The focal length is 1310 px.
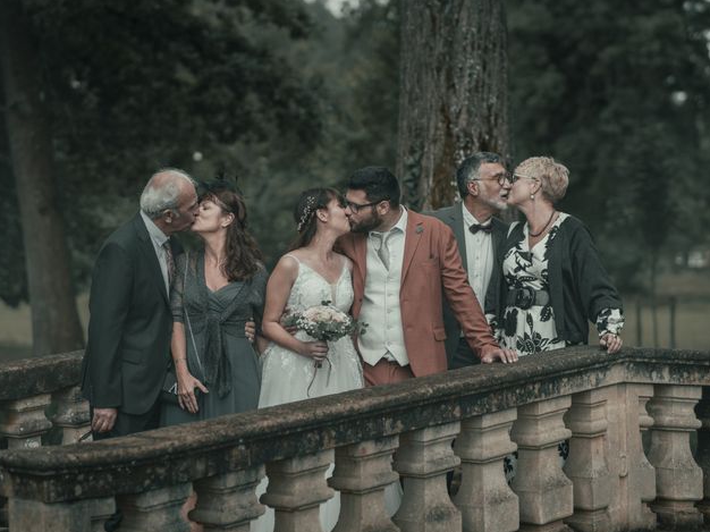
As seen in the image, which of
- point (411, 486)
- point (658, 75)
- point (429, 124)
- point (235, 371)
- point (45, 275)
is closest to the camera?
point (411, 486)

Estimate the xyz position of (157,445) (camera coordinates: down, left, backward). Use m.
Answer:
(0.55, 0.60, -3.99)

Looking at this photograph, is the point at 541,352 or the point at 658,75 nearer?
the point at 541,352

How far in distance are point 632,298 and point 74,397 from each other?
123 ft

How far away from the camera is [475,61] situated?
9346 mm

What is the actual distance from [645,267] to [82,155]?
100 feet

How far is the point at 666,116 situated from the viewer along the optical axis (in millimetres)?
32918

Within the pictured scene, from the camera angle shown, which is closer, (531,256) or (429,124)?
(531,256)

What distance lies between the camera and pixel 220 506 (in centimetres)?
428

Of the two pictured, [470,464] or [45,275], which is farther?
[45,275]

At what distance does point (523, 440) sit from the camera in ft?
19.1

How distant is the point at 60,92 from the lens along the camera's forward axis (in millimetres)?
19875

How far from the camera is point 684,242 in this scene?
53.0m

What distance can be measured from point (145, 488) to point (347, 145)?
31441 mm

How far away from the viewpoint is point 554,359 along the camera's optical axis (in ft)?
19.5

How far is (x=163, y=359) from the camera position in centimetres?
572

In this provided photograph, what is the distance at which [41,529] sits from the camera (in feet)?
12.5

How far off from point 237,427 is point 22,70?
1550 cm

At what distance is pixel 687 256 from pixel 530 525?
2503 inches

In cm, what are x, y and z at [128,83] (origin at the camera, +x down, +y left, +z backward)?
(-281, 348, -2011)

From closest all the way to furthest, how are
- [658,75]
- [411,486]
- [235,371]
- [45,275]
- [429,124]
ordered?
[411,486] < [235,371] < [429,124] < [45,275] < [658,75]

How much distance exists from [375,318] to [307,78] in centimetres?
1556

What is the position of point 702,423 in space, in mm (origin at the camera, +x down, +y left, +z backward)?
(808, -1781, -6700)
